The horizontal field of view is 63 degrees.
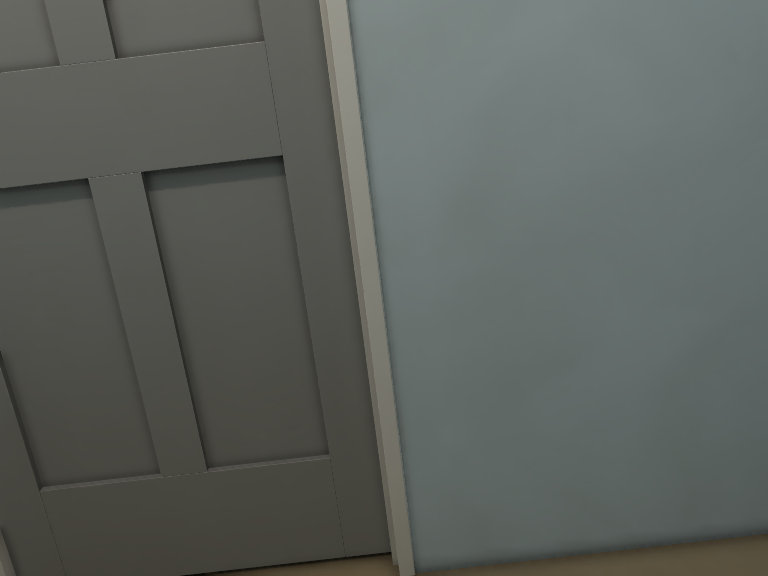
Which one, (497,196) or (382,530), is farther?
(382,530)

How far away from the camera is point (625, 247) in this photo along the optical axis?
1060 mm

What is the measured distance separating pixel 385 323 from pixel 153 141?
19.57 inches

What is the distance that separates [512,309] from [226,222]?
51.8cm

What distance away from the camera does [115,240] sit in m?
1.09

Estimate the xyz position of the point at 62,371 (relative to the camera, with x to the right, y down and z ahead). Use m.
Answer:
(-0.597, 0.155, 1.174)

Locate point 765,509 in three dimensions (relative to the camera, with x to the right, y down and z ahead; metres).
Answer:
(0.734, 0.426, 1.216)

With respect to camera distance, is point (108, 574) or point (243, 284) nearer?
point (243, 284)

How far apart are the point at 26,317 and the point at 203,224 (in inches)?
14.65

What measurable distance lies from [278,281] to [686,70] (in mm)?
751

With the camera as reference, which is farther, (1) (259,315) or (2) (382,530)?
(2) (382,530)

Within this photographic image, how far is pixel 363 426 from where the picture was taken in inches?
47.53

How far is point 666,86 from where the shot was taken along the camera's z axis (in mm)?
987

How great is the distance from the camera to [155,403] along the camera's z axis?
1.18m

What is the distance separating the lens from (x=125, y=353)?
1167 mm

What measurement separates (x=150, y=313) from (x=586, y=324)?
0.77 metres

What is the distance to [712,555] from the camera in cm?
119.4

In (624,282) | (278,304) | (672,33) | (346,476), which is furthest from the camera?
(346,476)

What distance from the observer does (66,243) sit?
110.6cm

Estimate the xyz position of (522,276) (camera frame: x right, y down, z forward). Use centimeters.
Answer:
(23.4, -1.9, 106.9)

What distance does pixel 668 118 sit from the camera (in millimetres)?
1001

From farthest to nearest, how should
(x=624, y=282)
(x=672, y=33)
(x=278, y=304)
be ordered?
(x=278, y=304)
(x=624, y=282)
(x=672, y=33)

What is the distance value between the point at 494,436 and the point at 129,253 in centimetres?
72.7
